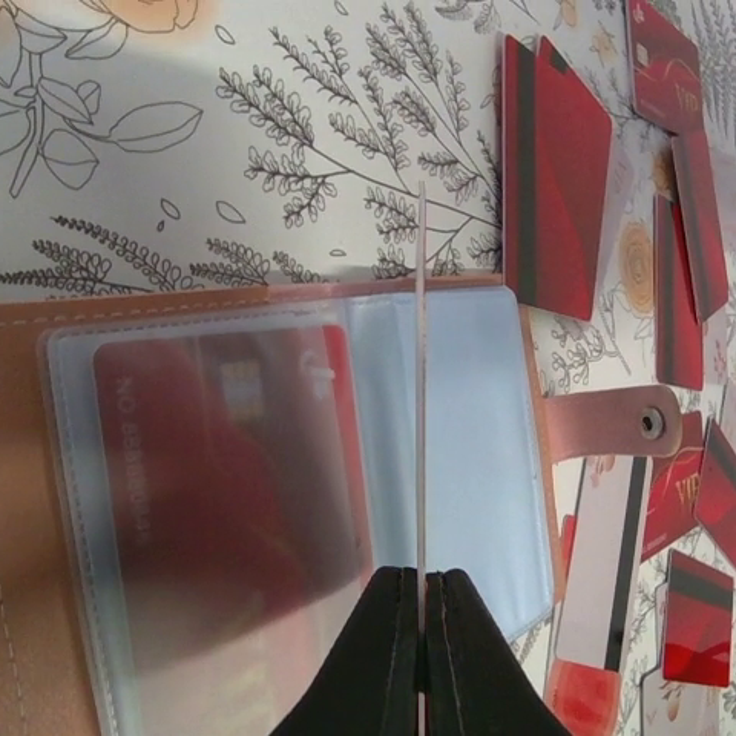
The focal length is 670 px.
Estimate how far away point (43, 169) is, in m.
0.109
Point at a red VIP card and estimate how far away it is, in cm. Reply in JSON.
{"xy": [698, 586], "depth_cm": 31.0}
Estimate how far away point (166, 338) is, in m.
0.112
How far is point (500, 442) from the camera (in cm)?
18.0
